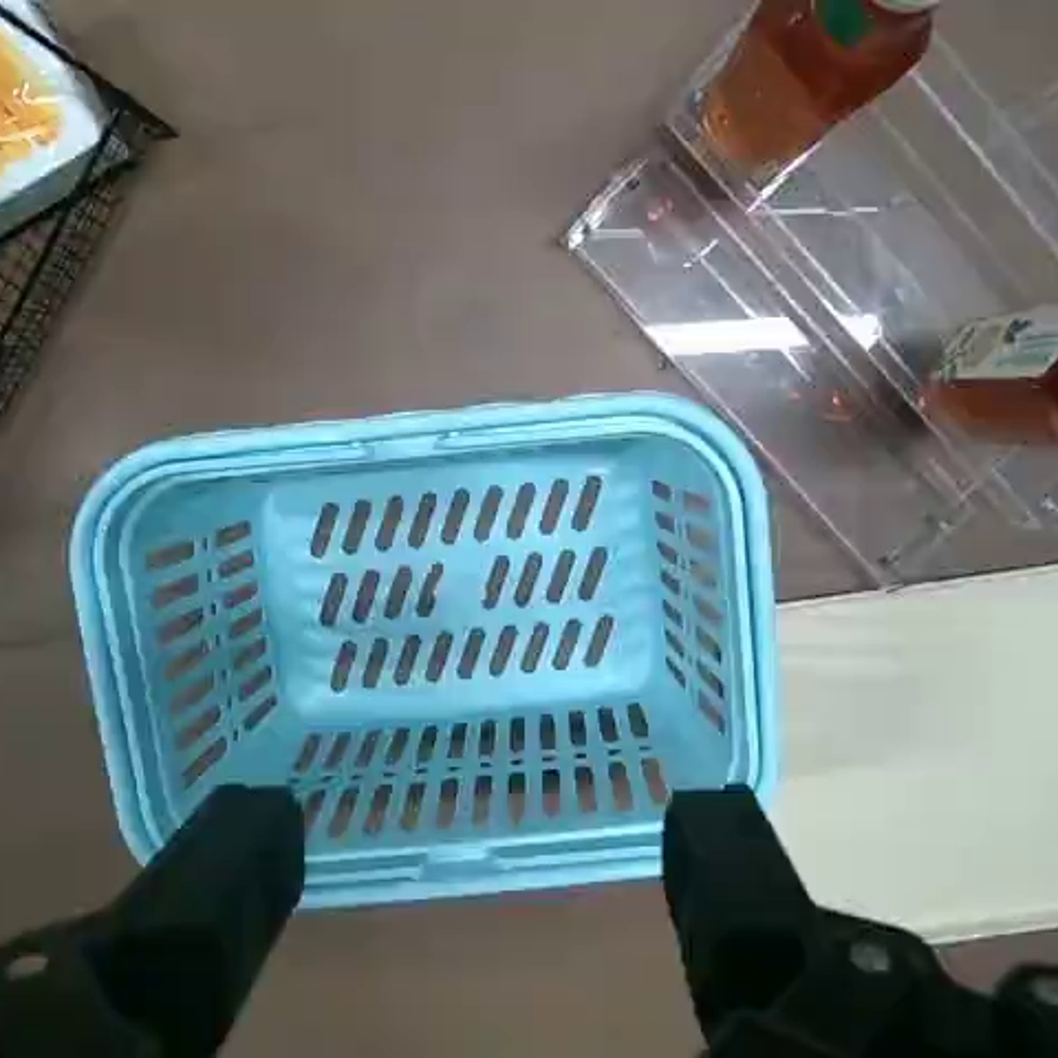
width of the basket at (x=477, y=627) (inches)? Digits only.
12.5
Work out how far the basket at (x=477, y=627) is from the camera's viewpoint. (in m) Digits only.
0.577
